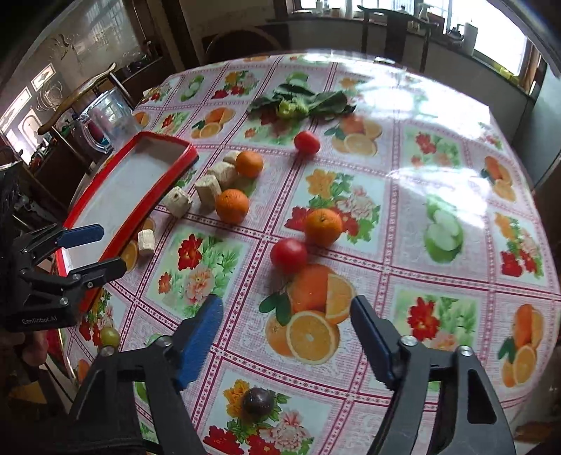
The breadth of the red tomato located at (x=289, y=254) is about 1.2in.
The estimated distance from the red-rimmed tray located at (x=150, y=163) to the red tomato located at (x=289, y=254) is 12.2in.
